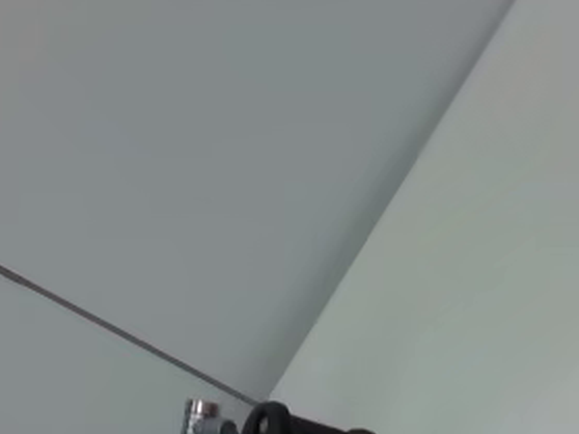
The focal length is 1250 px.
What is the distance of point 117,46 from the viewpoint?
0.742m

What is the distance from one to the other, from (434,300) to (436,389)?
6.2cm

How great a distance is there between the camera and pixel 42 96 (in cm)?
73.4

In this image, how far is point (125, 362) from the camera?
0.786 meters

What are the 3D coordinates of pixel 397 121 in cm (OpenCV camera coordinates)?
(7.0, -6.2, 81.2)

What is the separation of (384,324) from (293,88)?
16.2 cm

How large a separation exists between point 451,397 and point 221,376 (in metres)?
0.212

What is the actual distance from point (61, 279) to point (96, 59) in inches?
5.27

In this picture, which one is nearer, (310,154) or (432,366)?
(432,366)

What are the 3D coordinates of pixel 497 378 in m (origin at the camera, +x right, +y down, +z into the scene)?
(0.102, 0.080, 0.616)

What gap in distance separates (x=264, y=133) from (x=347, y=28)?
0.276 ft

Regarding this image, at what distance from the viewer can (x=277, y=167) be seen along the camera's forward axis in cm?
79.2

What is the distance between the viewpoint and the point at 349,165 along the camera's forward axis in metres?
0.808

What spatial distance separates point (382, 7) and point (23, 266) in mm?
274

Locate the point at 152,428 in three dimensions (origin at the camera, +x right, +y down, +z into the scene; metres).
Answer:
(-0.088, 0.136, 0.801)

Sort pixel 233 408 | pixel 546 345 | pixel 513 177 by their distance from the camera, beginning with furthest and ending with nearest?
pixel 233 408 → pixel 513 177 → pixel 546 345

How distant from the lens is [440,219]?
74.1cm

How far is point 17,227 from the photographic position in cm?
74.5

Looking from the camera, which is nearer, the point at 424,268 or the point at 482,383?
the point at 482,383

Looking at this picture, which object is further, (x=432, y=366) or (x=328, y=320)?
(x=328, y=320)

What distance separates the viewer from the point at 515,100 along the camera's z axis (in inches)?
29.18

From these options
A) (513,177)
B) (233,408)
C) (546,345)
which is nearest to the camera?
(546,345)

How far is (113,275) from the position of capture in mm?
771
